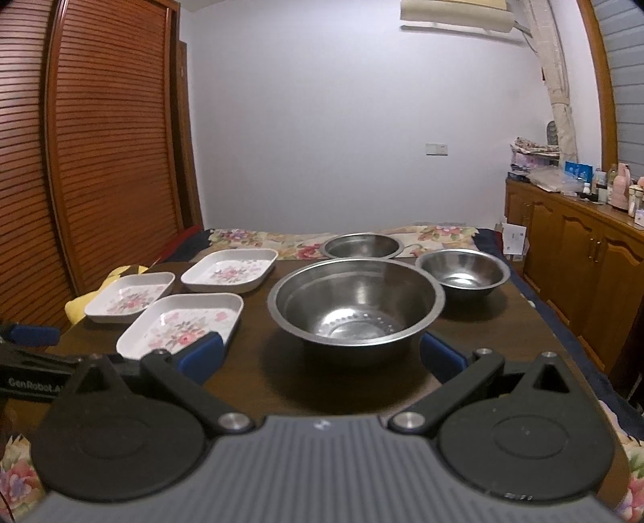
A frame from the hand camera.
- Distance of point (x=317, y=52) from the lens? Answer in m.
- 1.850 metres.
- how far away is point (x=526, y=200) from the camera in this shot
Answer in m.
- Its depth is about 1.687 metres.
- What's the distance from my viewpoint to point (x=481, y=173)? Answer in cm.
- Depth: 201.7 centimetres.
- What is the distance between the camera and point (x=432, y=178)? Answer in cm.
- 210.5 centimetres.
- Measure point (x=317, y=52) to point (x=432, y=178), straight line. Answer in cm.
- Roughly 131.5 centimetres.
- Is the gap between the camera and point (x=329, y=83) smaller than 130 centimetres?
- no
